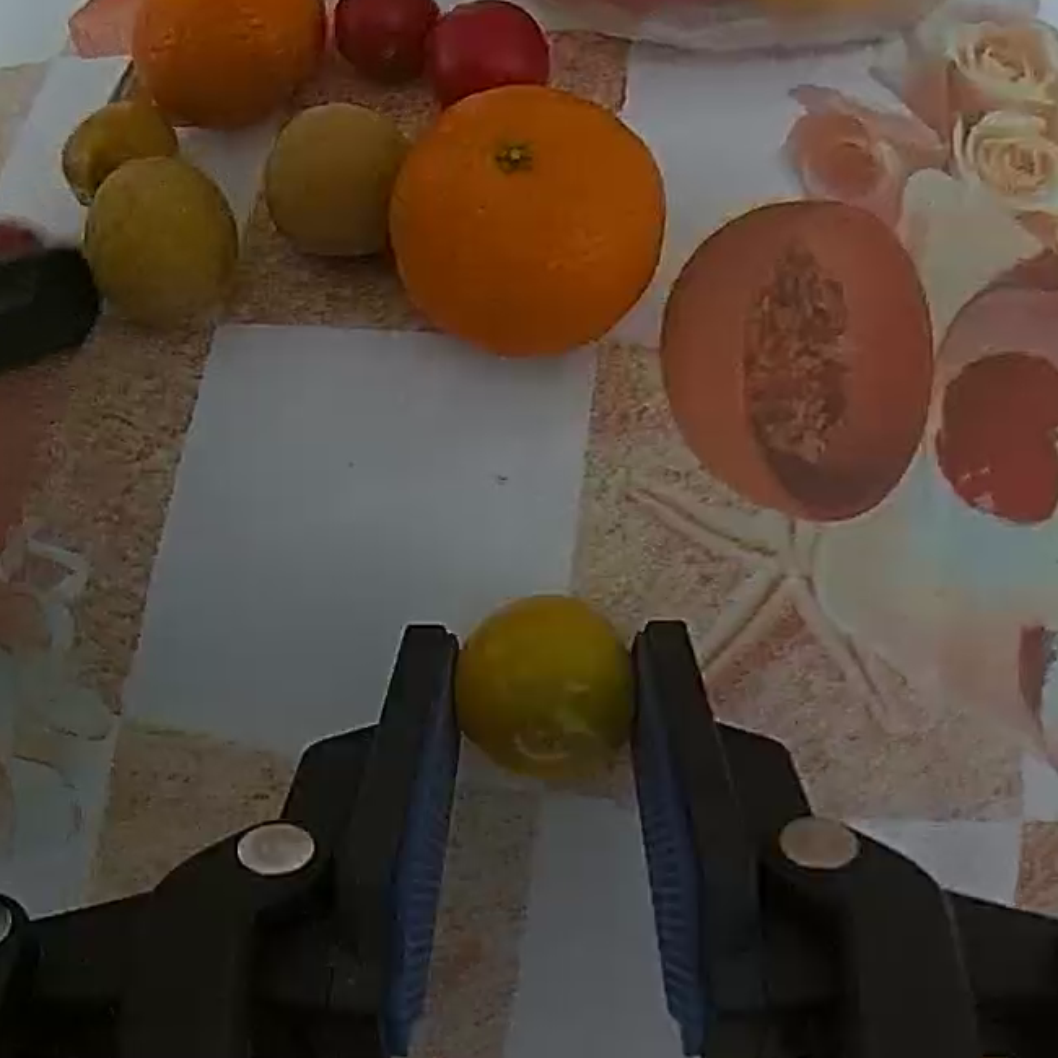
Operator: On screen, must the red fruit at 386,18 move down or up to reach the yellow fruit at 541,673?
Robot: down
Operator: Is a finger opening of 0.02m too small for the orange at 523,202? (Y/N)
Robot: Y
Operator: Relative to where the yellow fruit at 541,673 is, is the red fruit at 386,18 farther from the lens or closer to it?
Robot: farther
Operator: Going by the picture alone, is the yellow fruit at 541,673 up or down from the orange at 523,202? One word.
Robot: down
